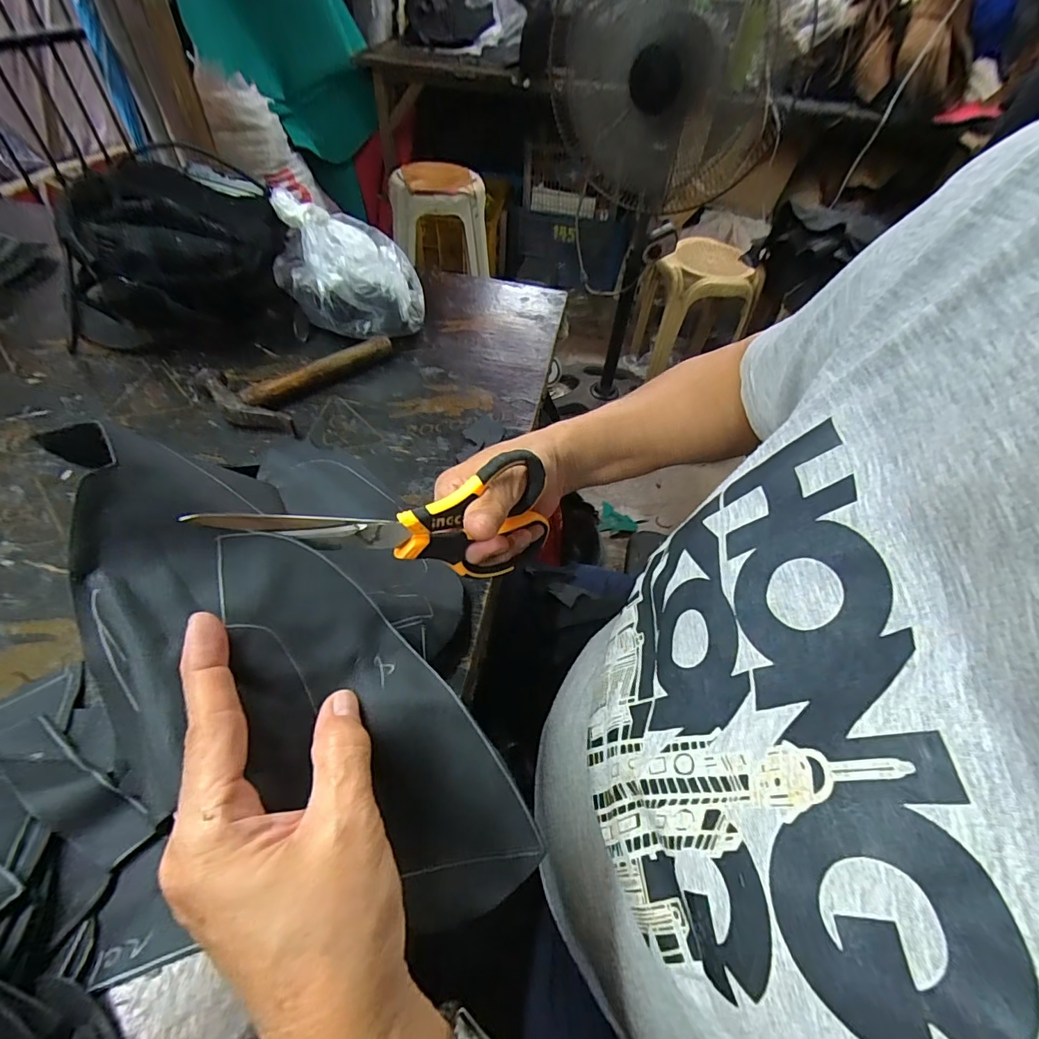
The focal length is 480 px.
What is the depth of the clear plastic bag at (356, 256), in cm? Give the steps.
Endpoints: (274, 261), (424, 321)
Physical size ≈ 19.1 cm
Size in the image = √((424 - 274)² + (321 - 261)²) = 162 px
Distance = focal length · physical size / size in the image = 480 · 19.1 / 162 = 56.6 cm
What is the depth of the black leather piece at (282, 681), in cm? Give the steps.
Endpoints: (38, 441), (468, 921)
Physical size ≈ 27.6 cm
Size in the image = √((468 - 38)² + (921 - 441)²) = 644 px
Distance = focal length · physical size / size in the image = 480 · 27.6 / 644 = 20.6 cm
